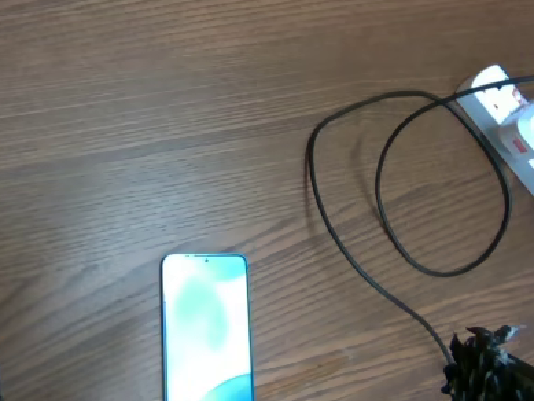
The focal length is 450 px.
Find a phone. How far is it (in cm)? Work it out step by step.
Pixel: (205, 279)
Edge pixels: (164, 354), (250, 352)
Apparent size = sqrt((250 - 164)^2 + (354 - 352)^2) = 86 px
Real size ≈ 7.4 cm
Depth = focal length * real size / apparent size = 450 * 7.4 / 86 = 38.7 cm
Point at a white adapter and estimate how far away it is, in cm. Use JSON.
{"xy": [519, 128], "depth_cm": 46.1}
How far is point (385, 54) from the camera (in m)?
0.492
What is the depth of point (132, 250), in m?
0.375
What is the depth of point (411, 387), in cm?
42.9
